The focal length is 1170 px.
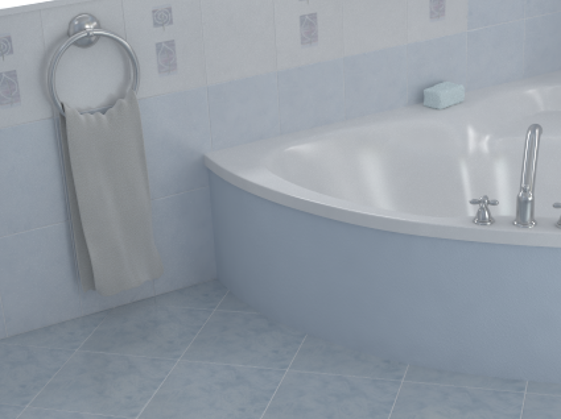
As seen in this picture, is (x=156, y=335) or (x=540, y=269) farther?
(x=156, y=335)

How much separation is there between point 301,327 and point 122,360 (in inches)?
21.8

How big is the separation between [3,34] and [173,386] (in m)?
1.11

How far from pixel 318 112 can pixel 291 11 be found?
36cm

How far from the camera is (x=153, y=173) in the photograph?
371cm

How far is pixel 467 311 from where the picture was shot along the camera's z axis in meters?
3.20

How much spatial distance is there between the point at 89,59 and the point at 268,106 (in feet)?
2.12

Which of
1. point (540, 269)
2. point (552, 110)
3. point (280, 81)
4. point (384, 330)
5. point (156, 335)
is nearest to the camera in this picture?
point (540, 269)

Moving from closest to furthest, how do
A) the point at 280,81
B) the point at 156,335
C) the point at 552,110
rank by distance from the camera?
the point at 156,335, the point at 280,81, the point at 552,110

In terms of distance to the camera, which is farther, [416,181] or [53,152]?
[416,181]

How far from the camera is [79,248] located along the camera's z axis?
3.62m

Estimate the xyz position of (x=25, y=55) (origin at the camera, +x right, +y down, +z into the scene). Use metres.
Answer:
(-0.74, -0.44, 3.39)

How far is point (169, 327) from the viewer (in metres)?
3.63

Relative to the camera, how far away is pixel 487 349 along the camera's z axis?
10.6ft

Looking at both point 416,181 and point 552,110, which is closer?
point 416,181

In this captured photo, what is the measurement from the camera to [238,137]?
12.6 feet

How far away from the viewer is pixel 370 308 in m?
3.34

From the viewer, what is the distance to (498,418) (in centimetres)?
305

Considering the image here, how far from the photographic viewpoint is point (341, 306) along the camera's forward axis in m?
3.41

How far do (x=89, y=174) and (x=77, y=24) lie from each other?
44 cm

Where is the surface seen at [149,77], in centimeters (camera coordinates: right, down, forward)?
(-40, -40, 361)

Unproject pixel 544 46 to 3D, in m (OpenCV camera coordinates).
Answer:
(0.96, -0.59, 4.35)

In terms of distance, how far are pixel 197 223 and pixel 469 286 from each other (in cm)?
104
